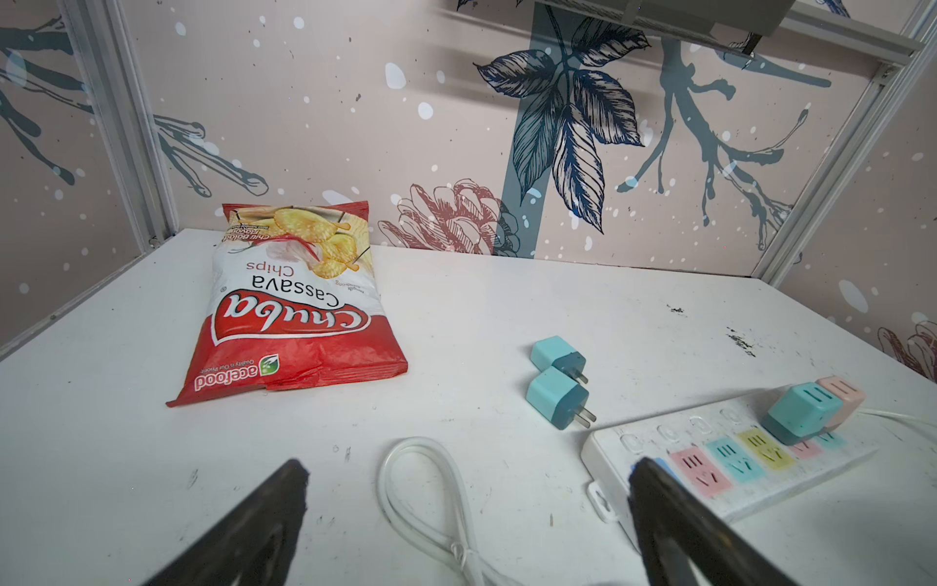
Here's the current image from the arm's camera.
Sweeping the white power strip away from the teal plug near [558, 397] means moving it which way in the image, right or left?
(A) left (B) right
-> (B)
Suppose the picture is reflected across a vertical line. Would the white power strip then sit to the right or left of the teal plug?
(A) right (B) left
-> (B)
